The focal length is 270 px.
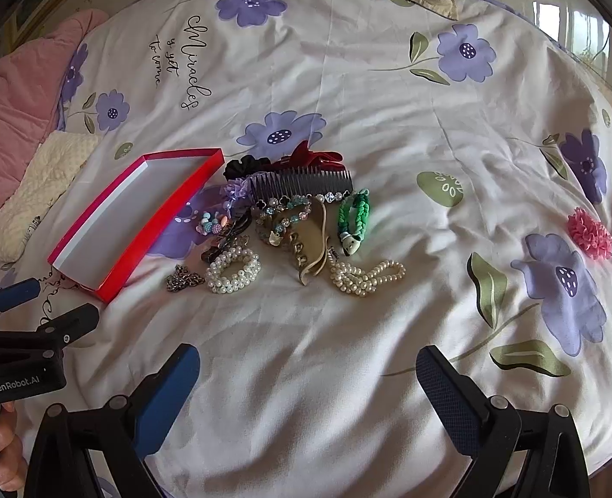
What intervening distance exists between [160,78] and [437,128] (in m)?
0.632

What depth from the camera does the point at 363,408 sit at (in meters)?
0.146

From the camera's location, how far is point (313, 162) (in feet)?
0.973

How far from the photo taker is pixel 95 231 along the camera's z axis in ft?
1.113

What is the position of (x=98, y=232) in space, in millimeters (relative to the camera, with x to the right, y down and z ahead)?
(-339, -35, 337)

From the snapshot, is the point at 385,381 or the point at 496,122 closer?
the point at 385,381

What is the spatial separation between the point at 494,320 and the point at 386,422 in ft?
0.420

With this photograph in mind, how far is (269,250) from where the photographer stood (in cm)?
27.2

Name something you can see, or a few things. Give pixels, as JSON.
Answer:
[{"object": "looped pearl strand", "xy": [365, 276]}, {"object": "green braided band", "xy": [354, 214]}]

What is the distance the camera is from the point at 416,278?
0.213 m

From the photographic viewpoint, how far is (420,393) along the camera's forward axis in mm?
144

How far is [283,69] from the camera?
0.478m

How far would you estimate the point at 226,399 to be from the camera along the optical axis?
15.3 centimetres

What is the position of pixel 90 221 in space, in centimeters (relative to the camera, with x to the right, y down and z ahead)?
(-38.1, -5.9, 35.3)

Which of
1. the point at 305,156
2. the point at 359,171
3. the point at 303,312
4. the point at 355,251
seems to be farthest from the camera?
the point at 359,171

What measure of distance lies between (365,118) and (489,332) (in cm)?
40.8

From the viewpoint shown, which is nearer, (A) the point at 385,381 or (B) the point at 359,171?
(A) the point at 385,381

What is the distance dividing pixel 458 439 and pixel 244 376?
14.2 cm
